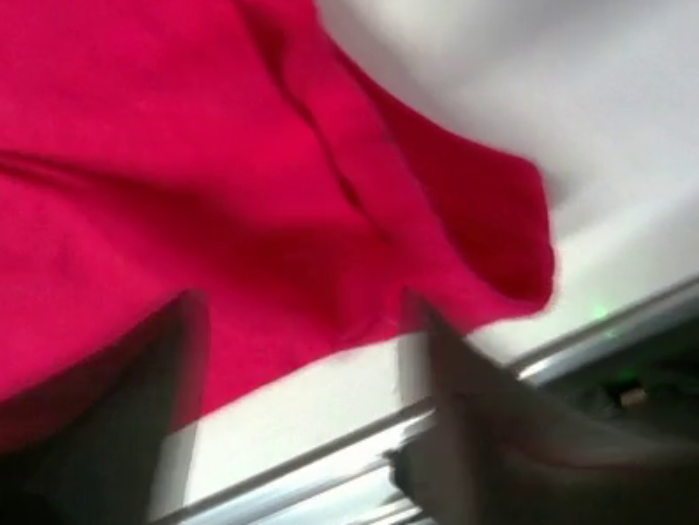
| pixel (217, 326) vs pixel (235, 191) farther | pixel (217, 326) |
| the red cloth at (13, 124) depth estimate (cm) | 19.9 |
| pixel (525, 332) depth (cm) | 24.3 |
